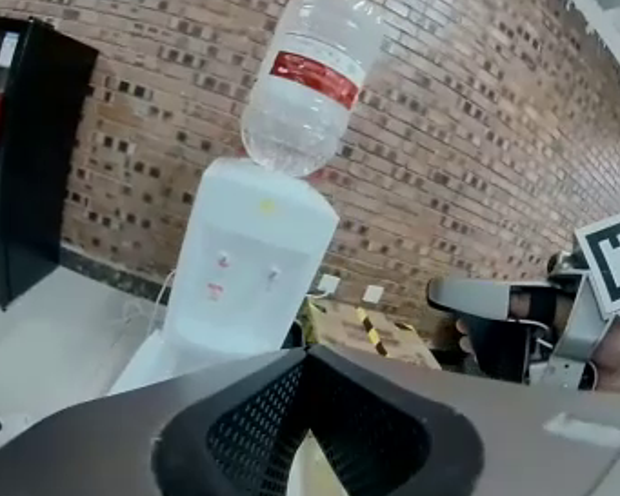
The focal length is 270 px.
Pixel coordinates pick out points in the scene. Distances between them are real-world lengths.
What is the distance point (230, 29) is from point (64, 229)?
1142 millimetres

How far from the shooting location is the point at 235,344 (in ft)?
2.122

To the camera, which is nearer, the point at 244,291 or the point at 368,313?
the point at 244,291

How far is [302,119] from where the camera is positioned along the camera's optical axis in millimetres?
501

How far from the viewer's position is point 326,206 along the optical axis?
0.582 m

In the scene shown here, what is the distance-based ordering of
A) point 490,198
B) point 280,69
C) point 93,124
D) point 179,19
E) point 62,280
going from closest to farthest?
point 280,69 < point 179,19 < point 93,124 < point 62,280 < point 490,198

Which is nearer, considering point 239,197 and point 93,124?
point 239,197

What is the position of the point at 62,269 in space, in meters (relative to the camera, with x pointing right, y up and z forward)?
(-1.156, -0.148, 1.028)

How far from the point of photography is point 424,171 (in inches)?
44.48

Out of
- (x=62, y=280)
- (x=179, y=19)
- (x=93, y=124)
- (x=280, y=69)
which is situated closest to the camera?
(x=280, y=69)

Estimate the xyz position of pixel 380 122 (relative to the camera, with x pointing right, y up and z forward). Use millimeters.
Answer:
(293, 498, 1014)

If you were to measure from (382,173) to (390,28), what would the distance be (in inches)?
23.70

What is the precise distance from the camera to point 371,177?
1107mm

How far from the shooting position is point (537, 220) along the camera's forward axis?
4.462 ft

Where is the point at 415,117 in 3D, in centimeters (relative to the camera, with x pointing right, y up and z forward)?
(44.8, 53.2, 102.2)

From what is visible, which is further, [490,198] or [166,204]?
[490,198]

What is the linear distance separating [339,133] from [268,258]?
1.037 feet

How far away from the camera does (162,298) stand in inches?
47.06

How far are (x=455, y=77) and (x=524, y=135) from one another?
522 mm

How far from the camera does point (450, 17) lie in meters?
0.850

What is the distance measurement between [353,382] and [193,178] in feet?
3.545

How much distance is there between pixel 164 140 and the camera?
0.921m

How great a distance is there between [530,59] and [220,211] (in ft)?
5.261
